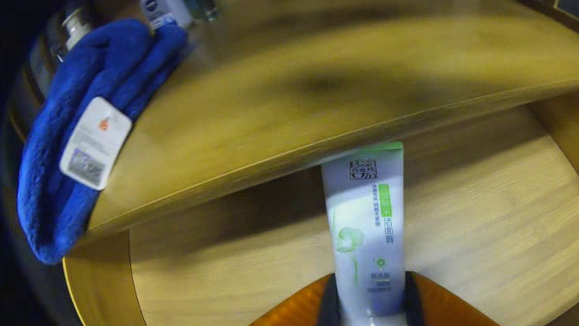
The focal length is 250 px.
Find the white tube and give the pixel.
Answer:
(366, 239)

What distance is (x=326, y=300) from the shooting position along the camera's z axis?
10.7 cm

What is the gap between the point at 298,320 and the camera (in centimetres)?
9.0

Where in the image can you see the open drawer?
[492, 215]

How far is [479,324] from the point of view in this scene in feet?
0.18

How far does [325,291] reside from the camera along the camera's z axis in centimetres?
11.7
